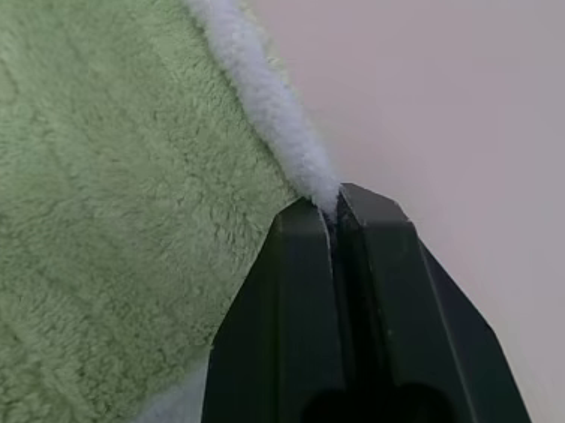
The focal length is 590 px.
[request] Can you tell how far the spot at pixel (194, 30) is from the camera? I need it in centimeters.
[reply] 10.1
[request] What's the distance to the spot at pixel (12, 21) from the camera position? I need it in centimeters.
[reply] 9.6
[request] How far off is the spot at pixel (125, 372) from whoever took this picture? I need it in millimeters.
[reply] 87
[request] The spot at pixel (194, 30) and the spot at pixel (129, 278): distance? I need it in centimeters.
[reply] 4.3
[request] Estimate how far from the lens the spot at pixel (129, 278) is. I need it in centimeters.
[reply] 9.2
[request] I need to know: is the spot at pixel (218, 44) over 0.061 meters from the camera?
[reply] Yes.
